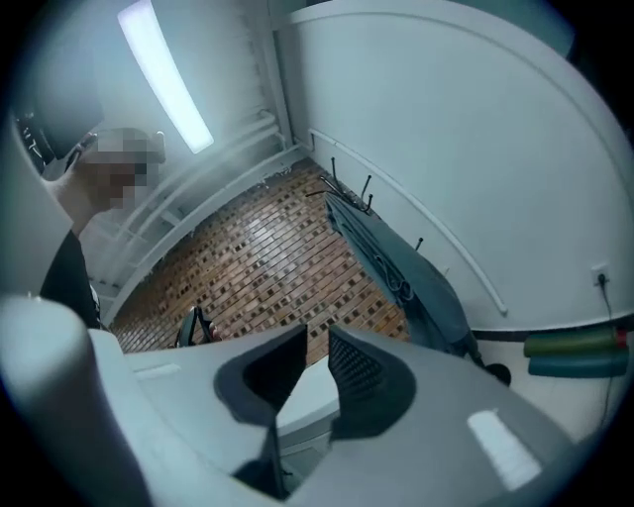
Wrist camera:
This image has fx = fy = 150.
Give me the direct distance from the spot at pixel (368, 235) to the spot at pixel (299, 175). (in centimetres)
121.0

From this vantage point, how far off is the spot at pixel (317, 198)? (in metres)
1.320

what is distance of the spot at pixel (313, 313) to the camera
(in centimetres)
99.3

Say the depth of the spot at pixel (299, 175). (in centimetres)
143.5

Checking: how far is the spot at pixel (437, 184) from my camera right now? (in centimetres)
65.0

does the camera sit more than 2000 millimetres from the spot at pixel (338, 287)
no

